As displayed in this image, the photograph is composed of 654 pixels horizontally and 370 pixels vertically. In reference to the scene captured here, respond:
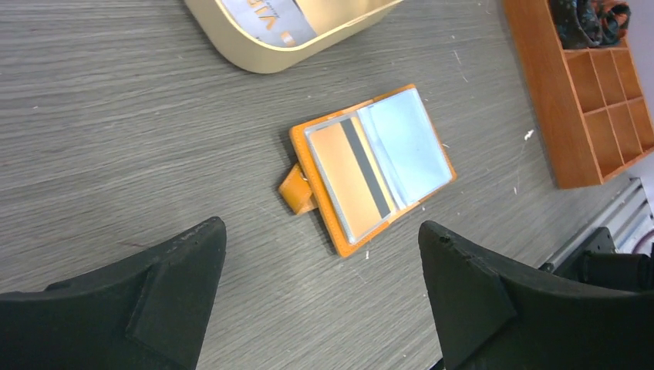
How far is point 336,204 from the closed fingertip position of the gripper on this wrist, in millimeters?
95

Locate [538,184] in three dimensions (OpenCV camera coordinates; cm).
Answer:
(27.1, -0.3, 42.3)

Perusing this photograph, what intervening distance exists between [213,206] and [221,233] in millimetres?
78

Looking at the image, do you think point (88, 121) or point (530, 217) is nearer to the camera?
point (88, 121)

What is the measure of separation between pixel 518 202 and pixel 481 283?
35.7cm

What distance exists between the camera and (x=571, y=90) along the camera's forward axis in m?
0.405

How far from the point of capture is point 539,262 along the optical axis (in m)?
0.396

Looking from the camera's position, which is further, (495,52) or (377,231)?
(495,52)

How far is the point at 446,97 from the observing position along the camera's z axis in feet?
1.160

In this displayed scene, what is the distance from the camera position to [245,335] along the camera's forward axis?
212 mm

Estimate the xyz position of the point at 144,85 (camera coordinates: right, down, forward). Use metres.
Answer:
(-0.113, -0.063, 0.205)

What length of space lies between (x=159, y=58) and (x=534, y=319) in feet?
0.769

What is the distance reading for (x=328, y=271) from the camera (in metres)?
0.250

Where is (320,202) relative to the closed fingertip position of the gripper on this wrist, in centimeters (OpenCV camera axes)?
(-0.2, -0.7, 9.1)

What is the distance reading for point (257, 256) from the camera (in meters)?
0.224

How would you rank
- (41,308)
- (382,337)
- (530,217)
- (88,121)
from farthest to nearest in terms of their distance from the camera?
(530,217), (382,337), (88,121), (41,308)

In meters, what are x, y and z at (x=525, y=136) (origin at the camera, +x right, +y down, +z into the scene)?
(0.255, -0.065, 0.424)

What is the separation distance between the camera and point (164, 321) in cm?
9.2

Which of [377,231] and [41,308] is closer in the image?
[41,308]

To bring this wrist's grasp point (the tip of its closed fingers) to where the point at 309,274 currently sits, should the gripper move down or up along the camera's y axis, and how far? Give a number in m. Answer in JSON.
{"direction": "down", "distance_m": 0.045}

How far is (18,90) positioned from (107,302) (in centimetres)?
17.3

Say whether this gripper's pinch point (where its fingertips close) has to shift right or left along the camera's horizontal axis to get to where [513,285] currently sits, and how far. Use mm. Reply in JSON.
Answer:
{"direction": "right", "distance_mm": 44}

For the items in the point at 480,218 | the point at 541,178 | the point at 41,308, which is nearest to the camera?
the point at 41,308

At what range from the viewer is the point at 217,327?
204 millimetres

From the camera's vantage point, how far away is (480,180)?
0.362 metres

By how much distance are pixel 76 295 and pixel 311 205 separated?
0.184 m

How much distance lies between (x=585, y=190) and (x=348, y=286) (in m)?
0.439
